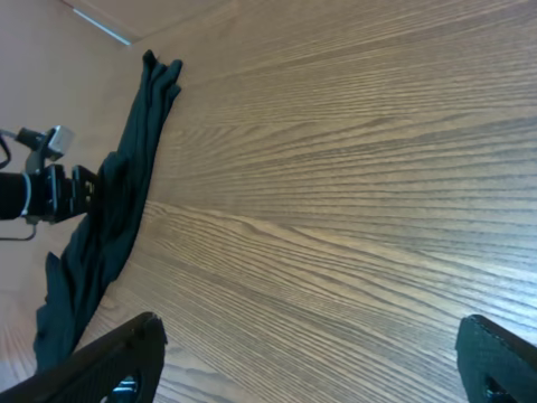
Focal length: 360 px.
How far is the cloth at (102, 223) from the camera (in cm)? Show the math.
True size ≈ 58.2 cm
Edge pixels: (37, 362), (180, 61)
Size in the image = √((180 − 37)² + (362 − 61)²) = 333 px
Depth = focal length × true size ÷ size in the image = 360 × 58.2 ÷ 333 = 62.9 cm
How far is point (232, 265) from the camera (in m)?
0.41
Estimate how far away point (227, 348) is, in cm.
37.3
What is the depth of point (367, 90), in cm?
37.3
